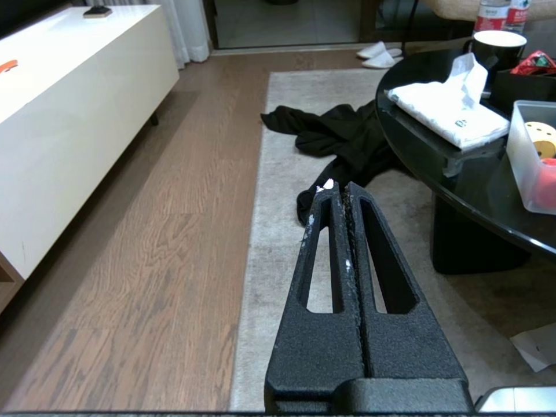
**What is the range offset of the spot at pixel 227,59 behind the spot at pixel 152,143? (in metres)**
0.72 meters

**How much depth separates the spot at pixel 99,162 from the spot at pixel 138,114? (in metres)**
0.21 meters

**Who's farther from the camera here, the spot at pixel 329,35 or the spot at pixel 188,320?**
the spot at pixel 329,35

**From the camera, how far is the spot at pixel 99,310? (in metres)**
0.89 meters

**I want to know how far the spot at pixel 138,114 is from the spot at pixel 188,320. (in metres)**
0.75 meters

